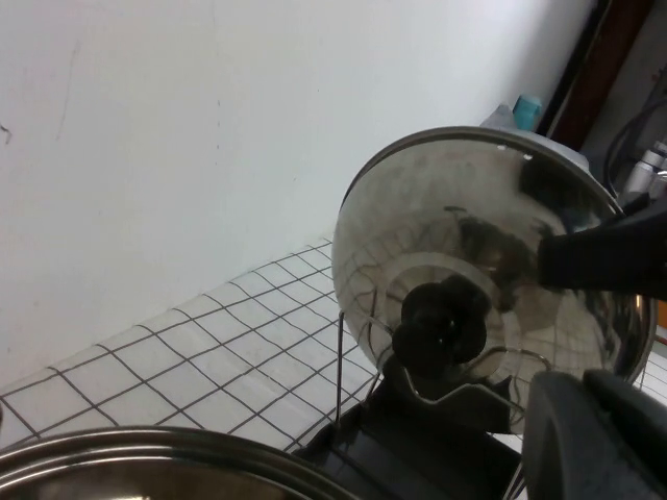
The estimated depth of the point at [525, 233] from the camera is 333 mm.
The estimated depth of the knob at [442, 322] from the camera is 369 mm.
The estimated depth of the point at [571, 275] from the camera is 317 mm.
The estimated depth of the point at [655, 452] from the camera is 85 mm.
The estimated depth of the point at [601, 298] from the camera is 338 mm.
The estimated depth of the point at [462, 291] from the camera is 364 mm.
